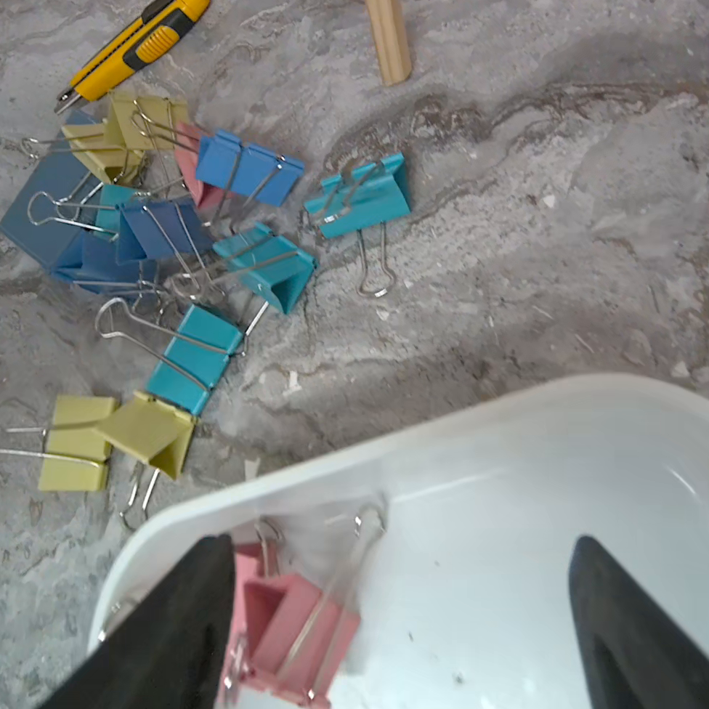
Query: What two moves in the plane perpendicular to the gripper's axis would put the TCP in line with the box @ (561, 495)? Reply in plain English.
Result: The gripper should go 6.3 cm to the right and 7.0 cm down.
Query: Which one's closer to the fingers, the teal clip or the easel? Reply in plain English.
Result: The teal clip, it's closer.
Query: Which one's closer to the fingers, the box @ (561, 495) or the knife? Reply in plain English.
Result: The box, it's closer.
